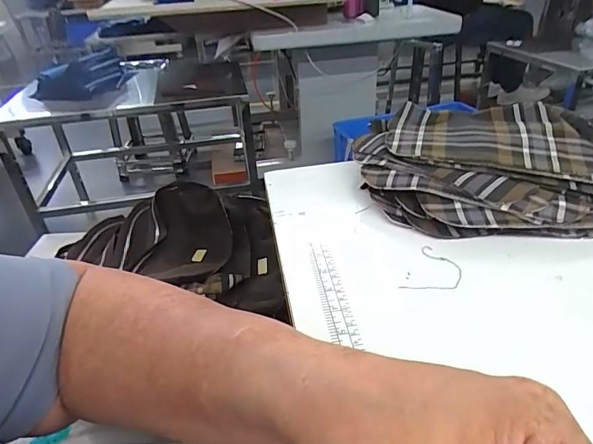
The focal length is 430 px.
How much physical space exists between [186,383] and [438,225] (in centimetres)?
31.4

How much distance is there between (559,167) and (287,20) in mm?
1269

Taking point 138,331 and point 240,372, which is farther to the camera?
point 138,331

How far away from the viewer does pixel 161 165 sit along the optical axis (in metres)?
2.255

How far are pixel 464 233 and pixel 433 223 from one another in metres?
0.031

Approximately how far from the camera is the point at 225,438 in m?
0.194

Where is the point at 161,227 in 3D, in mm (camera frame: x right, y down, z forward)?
(-218, 8, 693)

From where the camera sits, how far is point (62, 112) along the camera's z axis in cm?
141.7

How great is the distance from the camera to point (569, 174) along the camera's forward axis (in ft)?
1.431

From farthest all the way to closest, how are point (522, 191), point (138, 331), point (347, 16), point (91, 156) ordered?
point (91, 156) > point (347, 16) > point (522, 191) > point (138, 331)

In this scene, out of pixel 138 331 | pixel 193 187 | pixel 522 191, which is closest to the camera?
pixel 138 331

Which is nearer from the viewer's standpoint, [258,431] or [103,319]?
[258,431]

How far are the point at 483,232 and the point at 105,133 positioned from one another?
207.4 cm

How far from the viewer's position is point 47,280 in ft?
0.864

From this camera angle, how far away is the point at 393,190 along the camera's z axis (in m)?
0.464

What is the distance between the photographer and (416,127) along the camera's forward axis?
1.751 feet

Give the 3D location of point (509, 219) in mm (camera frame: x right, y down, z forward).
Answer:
(206, -2, 417)

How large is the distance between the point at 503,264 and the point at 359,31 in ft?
4.660

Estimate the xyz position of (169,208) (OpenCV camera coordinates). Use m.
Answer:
(-0.212, -0.023, 0.713)

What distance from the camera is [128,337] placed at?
22.8 cm

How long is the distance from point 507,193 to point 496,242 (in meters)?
0.050

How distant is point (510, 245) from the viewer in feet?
1.366
